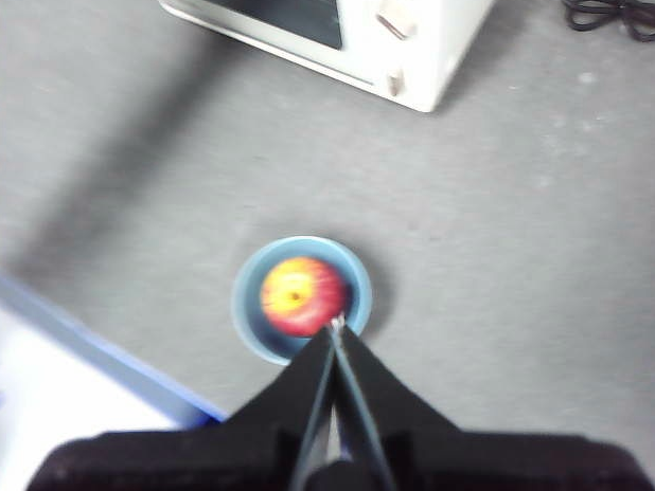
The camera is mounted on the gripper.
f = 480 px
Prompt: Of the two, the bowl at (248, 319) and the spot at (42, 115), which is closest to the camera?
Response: the bowl at (248, 319)

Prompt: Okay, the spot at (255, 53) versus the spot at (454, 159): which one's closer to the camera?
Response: the spot at (454, 159)

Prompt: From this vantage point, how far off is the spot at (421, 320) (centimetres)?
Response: ~46.6 centimeters

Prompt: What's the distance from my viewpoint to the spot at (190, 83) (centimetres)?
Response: ~59.9 centimeters

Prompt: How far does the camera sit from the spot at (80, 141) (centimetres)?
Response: ~59.0 centimeters

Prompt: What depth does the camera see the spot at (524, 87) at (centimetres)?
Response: ~53.5 centimeters

